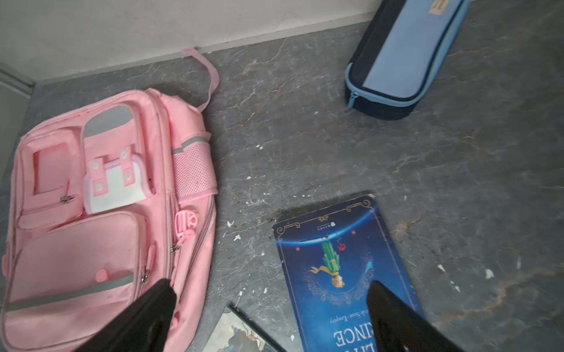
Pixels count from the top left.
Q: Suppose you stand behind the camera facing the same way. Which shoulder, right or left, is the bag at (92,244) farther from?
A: right
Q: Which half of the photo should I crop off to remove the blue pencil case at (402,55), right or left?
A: right
